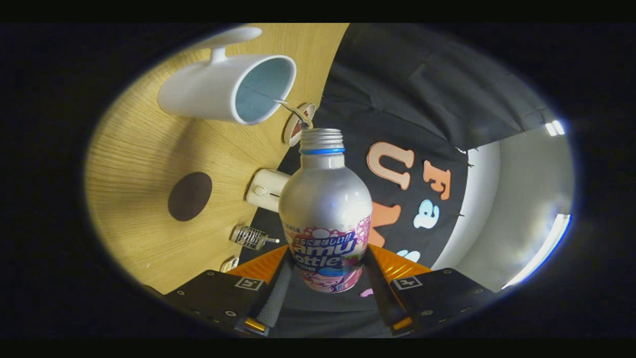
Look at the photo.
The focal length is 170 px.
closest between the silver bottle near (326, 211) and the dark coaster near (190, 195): The silver bottle.
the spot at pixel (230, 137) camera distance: 25.3 centimetres.
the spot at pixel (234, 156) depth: 29.5 centimetres.
